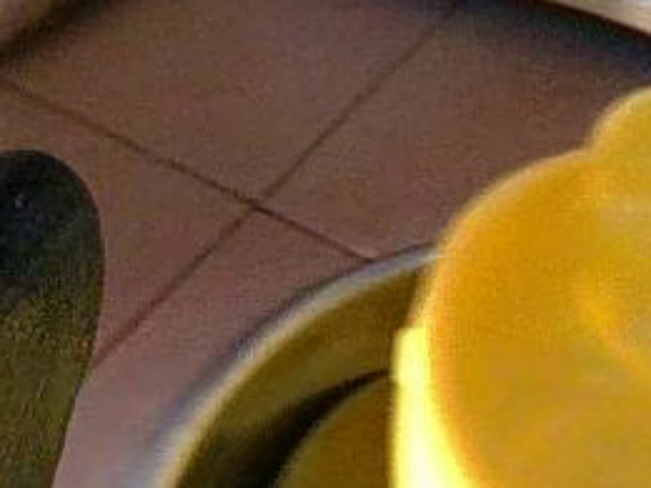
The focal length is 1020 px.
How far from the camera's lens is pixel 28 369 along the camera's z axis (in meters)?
0.080

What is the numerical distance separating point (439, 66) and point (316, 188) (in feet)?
0.212

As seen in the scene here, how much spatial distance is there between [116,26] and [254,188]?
0.244 ft

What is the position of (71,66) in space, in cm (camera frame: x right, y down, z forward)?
(-6.8, -4.8, 27.1)

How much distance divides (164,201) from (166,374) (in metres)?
0.051

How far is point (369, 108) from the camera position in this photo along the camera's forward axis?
0.891ft

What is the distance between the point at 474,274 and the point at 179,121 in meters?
0.131

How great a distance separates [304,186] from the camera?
0.816ft

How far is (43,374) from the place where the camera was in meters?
0.084

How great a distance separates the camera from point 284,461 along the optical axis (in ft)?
0.575

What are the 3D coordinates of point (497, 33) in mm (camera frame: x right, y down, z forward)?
(52, -64, 301)

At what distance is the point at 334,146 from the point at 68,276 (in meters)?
0.174

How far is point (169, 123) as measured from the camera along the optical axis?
0.259m

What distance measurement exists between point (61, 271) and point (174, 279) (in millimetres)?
137

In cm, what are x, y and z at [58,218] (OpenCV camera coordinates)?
(-2.3, -0.2, 9.0)

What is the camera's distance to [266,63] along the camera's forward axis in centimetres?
28.1

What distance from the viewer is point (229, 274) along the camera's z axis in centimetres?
22.7

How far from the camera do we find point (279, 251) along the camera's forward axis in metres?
0.233
